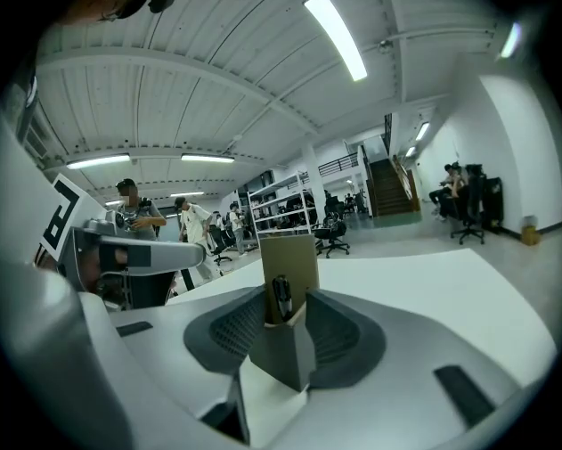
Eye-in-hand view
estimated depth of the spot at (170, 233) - 4.70 m
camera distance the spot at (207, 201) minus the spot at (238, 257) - 1.14 m
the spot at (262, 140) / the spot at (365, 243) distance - 3.30 m
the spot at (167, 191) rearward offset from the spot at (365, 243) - 1.57 m
